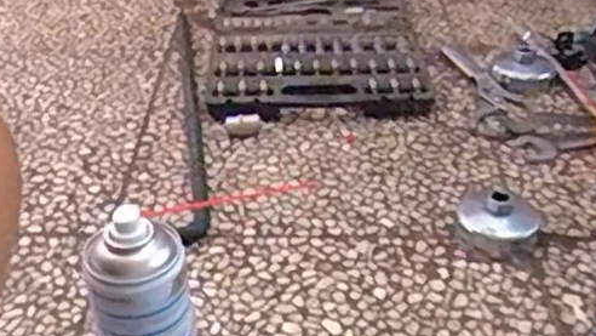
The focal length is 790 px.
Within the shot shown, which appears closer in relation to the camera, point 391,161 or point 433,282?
point 433,282

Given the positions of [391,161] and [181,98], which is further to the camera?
[181,98]

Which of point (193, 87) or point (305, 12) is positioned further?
point (305, 12)

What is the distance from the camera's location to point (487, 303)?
0.676 metres

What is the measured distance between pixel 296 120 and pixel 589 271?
0.352 metres

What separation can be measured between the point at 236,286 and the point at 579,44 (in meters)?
0.582

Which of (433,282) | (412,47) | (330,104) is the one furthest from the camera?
(412,47)

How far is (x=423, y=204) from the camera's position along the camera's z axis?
2.557 feet

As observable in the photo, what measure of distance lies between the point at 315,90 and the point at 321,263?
262mm

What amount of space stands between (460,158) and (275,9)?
0.393 metres

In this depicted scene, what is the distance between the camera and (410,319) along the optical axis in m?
0.659

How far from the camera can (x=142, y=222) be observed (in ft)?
1.588

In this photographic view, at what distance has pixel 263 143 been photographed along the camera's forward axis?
859 mm

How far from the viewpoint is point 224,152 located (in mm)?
855

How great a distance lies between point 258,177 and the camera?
2.671 ft

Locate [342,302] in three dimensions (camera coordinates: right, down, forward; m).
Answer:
(0.038, 0.115, 0.678)

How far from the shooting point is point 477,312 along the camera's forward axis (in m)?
0.669

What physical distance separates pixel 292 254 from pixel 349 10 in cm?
47.7

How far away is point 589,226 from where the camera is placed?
765 mm

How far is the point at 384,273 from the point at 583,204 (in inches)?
8.91

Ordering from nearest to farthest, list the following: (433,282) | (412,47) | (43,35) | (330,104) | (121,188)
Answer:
(433,282)
(121,188)
(330,104)
(412,47)
(43,35)

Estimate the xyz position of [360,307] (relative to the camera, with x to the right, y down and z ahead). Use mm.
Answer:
(53, 118, 672)

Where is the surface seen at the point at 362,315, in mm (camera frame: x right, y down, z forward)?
(54, 124, 662)
